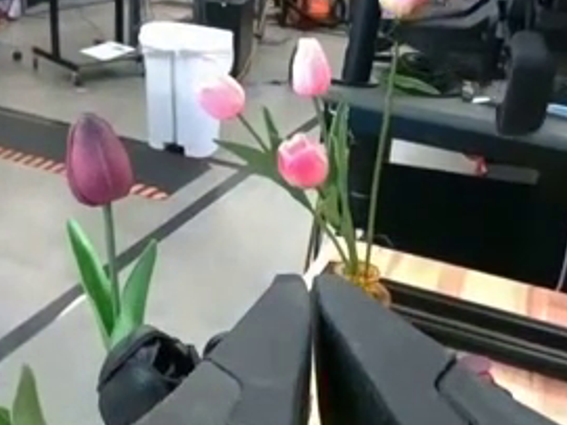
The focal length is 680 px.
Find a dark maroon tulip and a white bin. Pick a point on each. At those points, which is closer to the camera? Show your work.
Dark maroon tulip: pixel (99, 170), depth ≈ 33.6 cm
White bin: pixel (187, 51), depth ≈ 324.9 cm
Depths: 33.6 < 324.9
Closer to the camera: dark maroon tulip
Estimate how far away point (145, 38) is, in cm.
332.0
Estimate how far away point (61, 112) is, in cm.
398.2
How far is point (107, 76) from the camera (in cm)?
473.1
